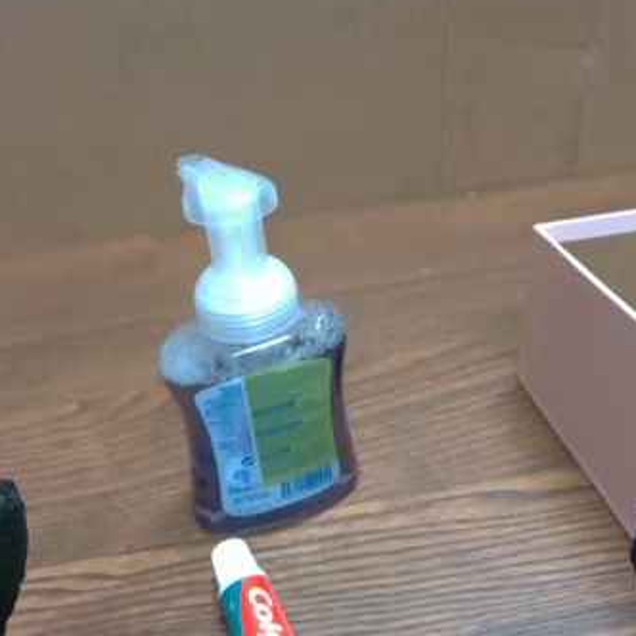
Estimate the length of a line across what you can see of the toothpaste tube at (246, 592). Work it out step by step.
Actual size: about 2.0 cm
Edge pixels: (222, 603), (269, 582)
Size in pixels = sqrt((269 - 222)^2 + (603 - 582)^2) = 51 px
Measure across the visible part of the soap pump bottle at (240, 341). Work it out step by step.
Actual size: about 7.7 cm
Edge pixels: (164, 347), (345, 333)
Size in pixels = sqrt((345 - 164)^2 + (347 - 333)^2) = 182 px
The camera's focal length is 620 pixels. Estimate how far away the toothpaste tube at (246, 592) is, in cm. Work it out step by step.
Distance = focal length * actual size / size in pixels = 620 * 2.0 / 51 = 24.3 cm
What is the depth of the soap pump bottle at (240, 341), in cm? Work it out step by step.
Distance = focal length * actual size / size in pixels = 620 * 7.7 / 182 = 26.2 cm
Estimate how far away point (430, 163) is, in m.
0.624
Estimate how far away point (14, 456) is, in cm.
35.4
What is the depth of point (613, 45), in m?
0.595
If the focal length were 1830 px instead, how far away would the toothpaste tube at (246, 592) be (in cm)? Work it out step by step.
Distance = focal length * actual size / size in pixels = 1830 * 2.0 / 51 = 71.8 cm
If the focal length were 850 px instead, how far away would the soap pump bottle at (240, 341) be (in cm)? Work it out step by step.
Distance = focal length * actual size / size in pixels = 850 * 7.7 / 182 = 36.0 cm
